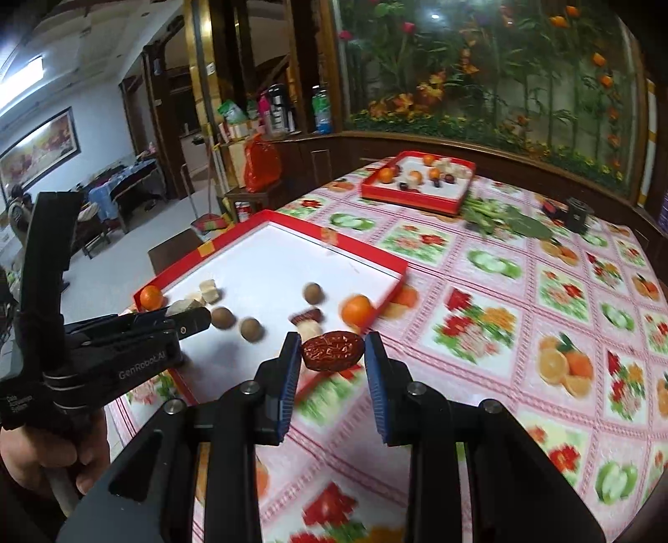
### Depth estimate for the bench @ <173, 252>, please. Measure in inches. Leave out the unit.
39.0

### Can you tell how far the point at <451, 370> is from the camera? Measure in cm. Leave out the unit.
20.6

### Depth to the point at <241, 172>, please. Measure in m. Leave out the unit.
1.456

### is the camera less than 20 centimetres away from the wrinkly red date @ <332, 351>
yes

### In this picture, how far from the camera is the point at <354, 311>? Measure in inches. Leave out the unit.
9.4

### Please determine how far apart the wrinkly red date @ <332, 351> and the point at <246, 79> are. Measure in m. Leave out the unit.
2.375

